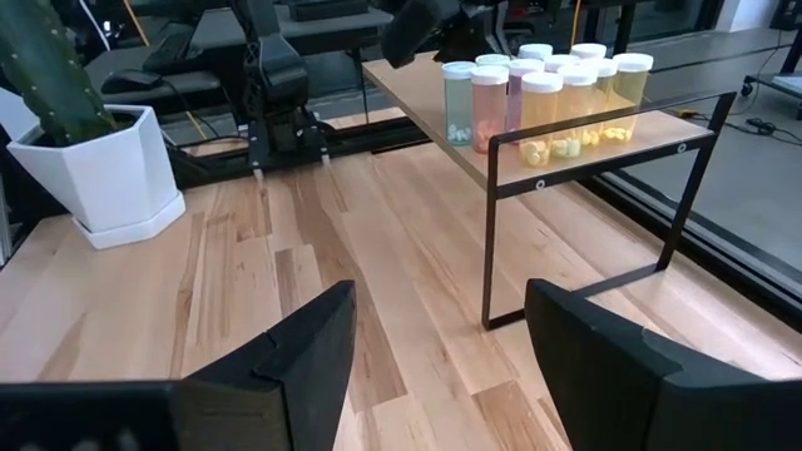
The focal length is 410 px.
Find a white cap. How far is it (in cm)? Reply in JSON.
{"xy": [633, 62], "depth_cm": 28.4}
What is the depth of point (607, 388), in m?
0.070
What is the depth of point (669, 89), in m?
3.072
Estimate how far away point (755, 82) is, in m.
2.916
